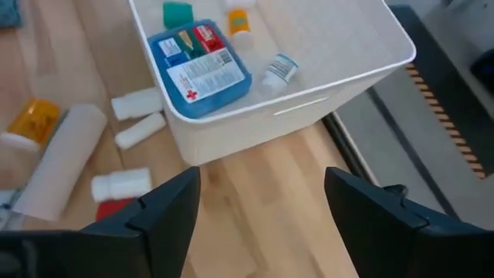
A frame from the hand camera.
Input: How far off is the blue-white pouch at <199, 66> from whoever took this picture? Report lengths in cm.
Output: 40.4 centimetres
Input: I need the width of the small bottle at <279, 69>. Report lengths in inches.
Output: 1.8 inches
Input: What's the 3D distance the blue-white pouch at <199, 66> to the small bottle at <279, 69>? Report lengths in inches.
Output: 5.6 inches
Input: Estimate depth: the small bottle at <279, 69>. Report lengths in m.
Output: 0.447 metres
